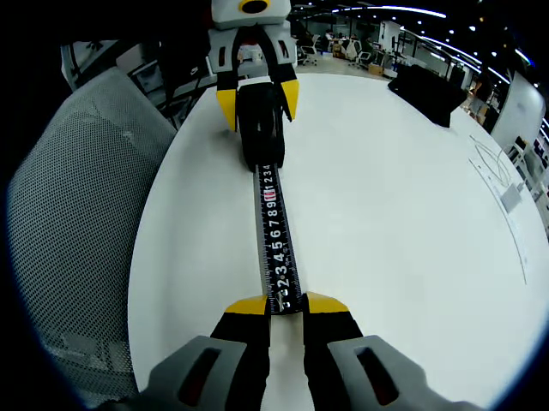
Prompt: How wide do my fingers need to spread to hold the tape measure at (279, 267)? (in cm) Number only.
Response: 2.5

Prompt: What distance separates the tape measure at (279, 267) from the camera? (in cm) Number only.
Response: 12.9

